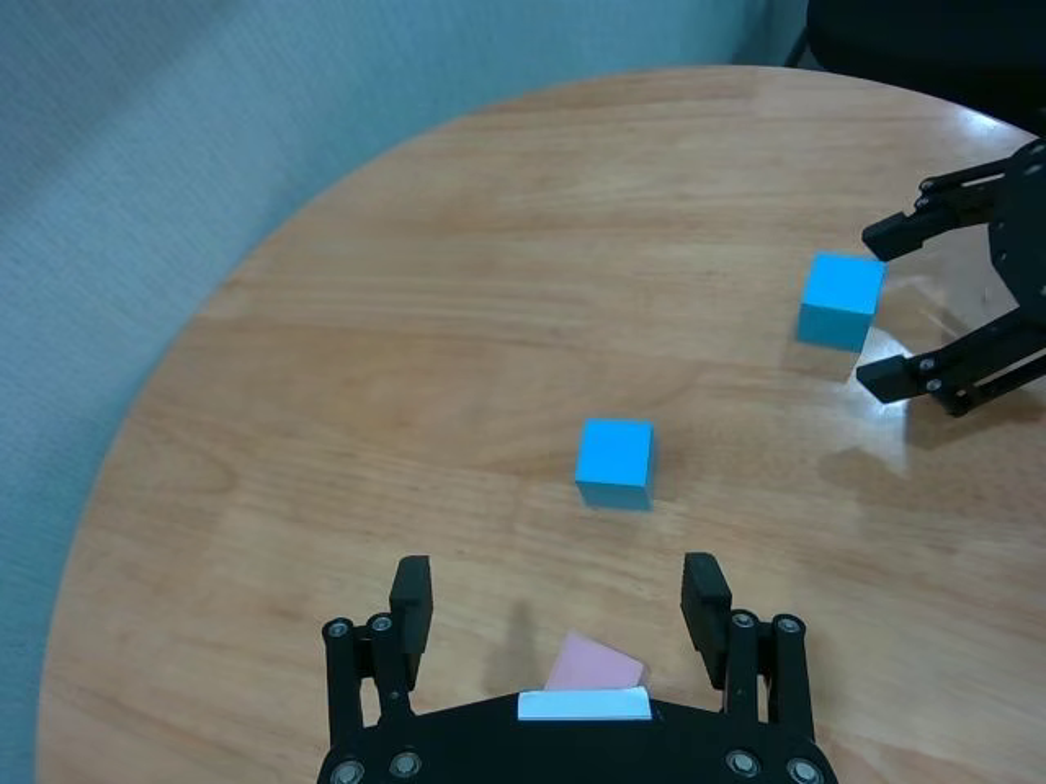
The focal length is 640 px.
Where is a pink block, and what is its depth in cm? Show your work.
Location: (592, 667)
Edge pixels: (554, 662), (641, 662)
Apparent size = 641 − 554 = 87 px
Actual size ≈ 3.2 cm
Depth = focal length × actual size ÷ apparent size = 640 × 3.2 ÷ 87 = 23.5 cm
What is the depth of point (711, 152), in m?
0.387
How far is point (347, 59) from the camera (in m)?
0.486
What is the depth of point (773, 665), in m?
0.133
